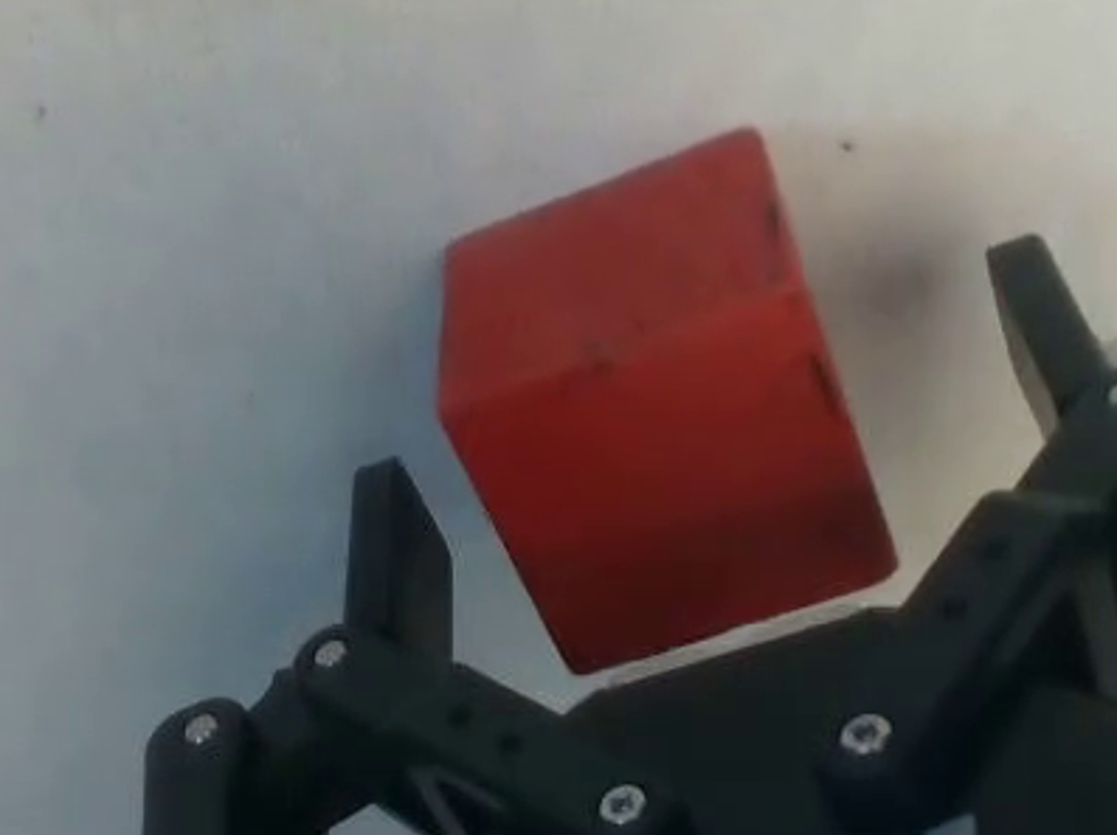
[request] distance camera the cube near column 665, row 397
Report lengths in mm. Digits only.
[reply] 212
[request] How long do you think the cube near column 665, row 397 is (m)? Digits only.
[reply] 0.067
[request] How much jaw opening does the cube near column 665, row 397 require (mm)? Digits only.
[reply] 48
